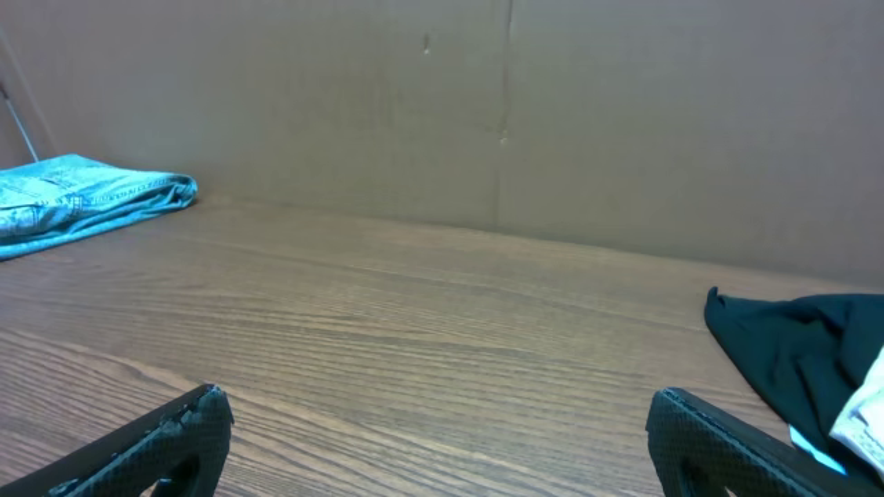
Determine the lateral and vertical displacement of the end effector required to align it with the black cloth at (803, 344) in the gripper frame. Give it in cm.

right 32.3 cm / down 17.1 cm

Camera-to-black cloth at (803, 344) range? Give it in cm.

39.4 cm

